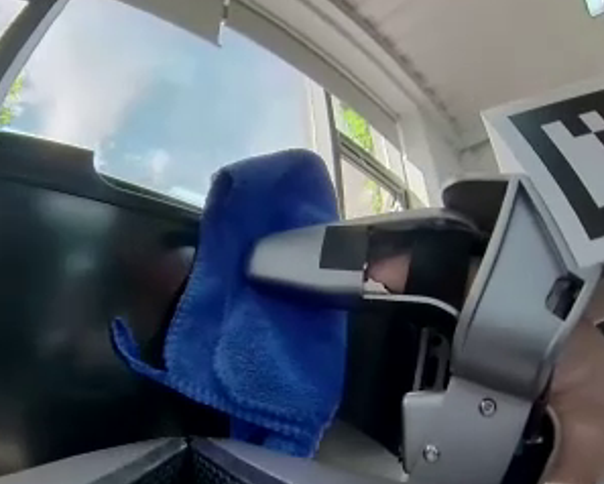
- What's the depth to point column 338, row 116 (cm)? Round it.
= 228
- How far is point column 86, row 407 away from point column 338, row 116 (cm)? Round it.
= 241
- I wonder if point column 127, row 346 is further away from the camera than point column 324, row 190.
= No.
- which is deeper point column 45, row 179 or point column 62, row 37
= point column 62, row 37
